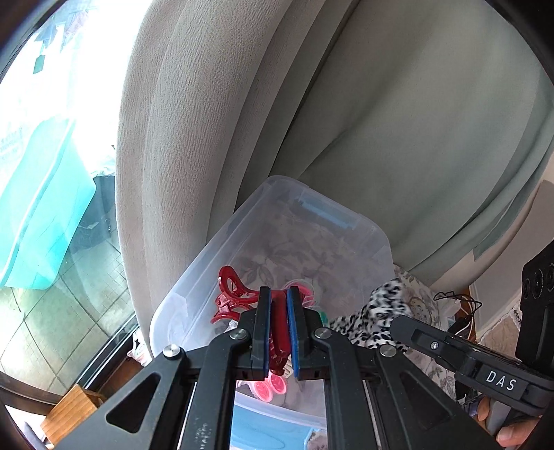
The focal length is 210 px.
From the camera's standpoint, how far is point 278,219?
1.179 feet

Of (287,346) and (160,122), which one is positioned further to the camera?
(160,122)

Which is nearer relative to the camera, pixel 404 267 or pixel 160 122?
pixel 160 122

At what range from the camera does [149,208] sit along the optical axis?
0.518 ft

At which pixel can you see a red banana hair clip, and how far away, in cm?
(279, 329), 9.7 cm

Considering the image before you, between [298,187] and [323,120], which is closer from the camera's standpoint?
[298,187]

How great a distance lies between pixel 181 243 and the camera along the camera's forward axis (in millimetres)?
191

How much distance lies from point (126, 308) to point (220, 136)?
32.30 inches

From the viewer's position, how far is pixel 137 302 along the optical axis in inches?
9.70

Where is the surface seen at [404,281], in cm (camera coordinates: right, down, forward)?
(36.0, 12.3, 50.7)

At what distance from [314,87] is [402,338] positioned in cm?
41.9

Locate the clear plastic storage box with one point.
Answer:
(222, 249)

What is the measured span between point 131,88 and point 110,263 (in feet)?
3.04

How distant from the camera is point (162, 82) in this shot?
96 millimetres

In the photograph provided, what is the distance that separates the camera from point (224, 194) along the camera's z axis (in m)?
0.24

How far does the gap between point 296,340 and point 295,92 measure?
0.40 m

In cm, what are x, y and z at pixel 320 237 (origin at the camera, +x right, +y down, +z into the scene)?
(7.6, 0.0, 35.6)

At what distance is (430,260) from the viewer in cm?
47.7

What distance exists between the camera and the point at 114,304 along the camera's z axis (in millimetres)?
636
